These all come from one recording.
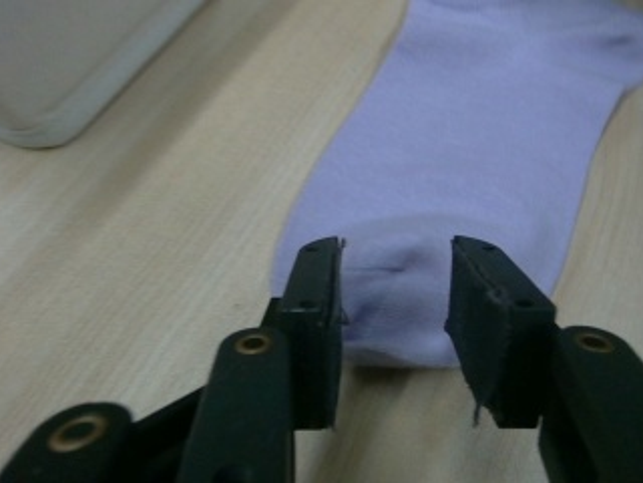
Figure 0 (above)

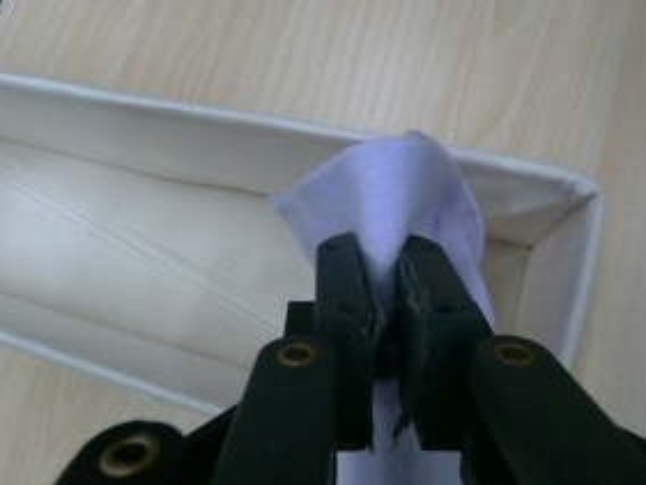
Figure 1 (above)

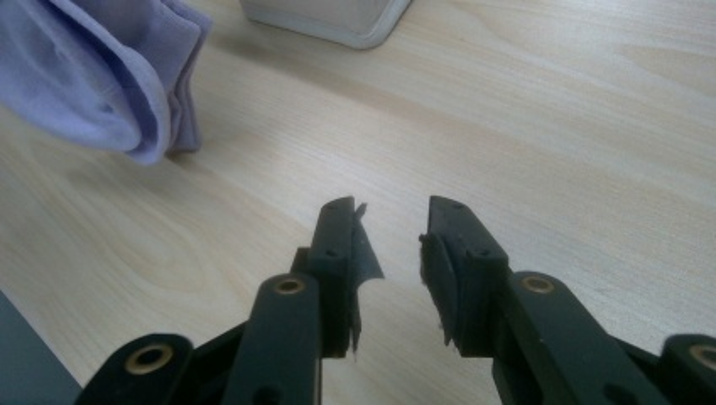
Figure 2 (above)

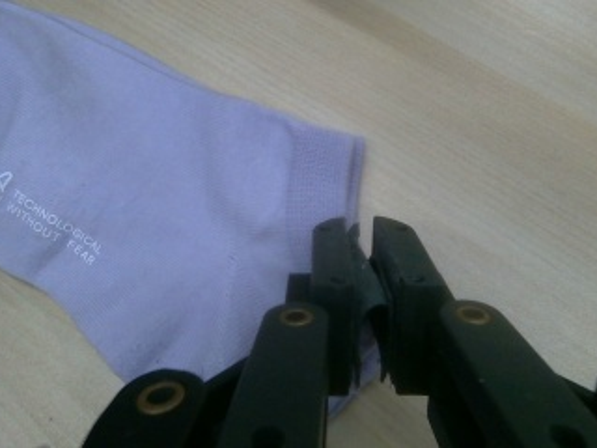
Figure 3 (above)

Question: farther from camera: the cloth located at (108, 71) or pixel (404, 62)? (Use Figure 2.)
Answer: Pixel (404, 62)

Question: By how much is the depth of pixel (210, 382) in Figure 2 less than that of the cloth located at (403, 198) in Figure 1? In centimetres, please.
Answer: 4.7cm

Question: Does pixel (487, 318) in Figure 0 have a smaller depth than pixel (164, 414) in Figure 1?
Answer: Yes

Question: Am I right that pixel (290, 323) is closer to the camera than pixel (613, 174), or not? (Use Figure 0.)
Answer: Yes

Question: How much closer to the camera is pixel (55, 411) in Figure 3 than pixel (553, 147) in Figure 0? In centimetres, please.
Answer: 2.4cm

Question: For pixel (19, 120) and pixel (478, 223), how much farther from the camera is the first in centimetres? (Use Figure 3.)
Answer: 2.4cm

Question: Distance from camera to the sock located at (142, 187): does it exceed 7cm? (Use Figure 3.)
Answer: Yes

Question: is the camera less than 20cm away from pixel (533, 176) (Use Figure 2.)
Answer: Yes

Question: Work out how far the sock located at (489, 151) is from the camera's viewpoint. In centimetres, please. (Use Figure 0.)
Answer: 14.4cm

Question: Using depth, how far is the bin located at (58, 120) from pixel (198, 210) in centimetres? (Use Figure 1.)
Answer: 7.9cm

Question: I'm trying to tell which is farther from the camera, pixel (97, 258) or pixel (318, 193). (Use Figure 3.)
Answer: Pixel (97, 258)

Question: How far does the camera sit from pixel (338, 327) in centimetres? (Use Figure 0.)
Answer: 8.1cm

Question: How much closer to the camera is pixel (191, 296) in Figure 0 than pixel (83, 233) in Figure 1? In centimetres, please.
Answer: 15.7cm

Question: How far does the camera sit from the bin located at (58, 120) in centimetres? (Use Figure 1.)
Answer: 24.0cm

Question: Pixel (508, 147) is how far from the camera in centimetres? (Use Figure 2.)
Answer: 16.0cm

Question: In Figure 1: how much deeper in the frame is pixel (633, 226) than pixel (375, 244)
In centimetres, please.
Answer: 12.7cm

